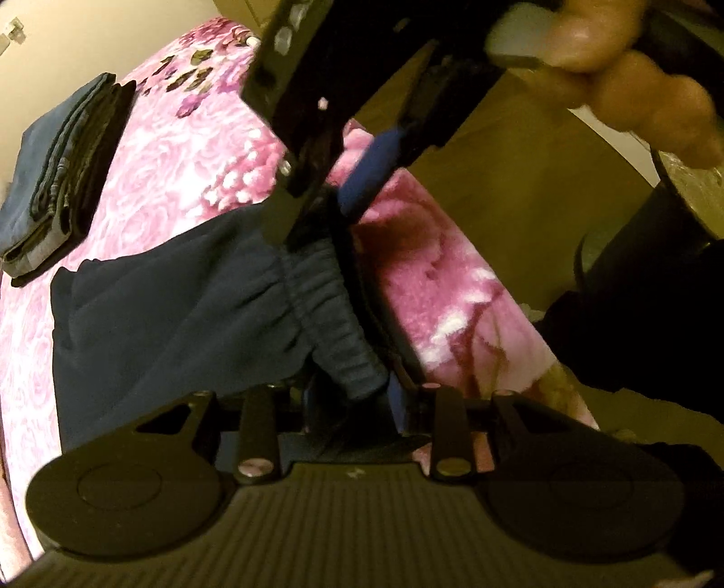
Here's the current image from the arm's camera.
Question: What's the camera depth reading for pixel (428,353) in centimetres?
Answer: 18.6 cm

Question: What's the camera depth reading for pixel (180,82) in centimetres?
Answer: 42.0 cm

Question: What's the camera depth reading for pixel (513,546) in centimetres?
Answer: 3.8 cm

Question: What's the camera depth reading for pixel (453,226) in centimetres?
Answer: 21.2 cm

